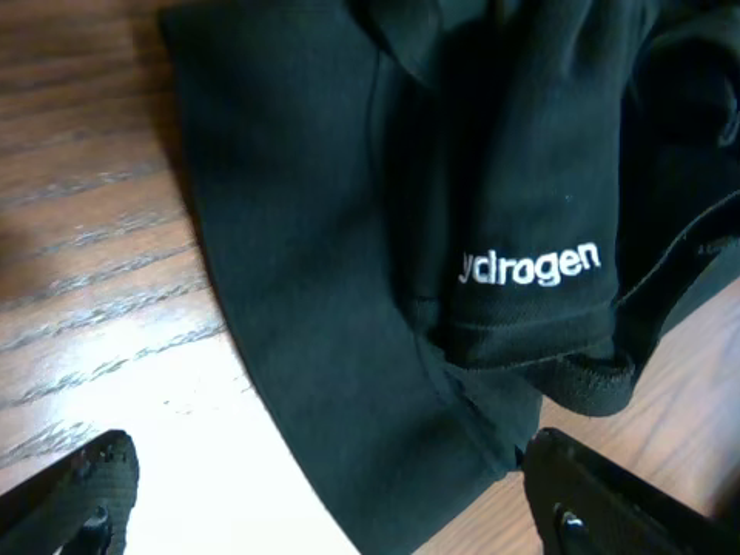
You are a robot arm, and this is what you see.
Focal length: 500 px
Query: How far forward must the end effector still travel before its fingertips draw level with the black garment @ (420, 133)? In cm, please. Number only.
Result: 8.7
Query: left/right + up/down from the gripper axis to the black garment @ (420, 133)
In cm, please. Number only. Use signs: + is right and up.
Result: [2.7, 4.5]
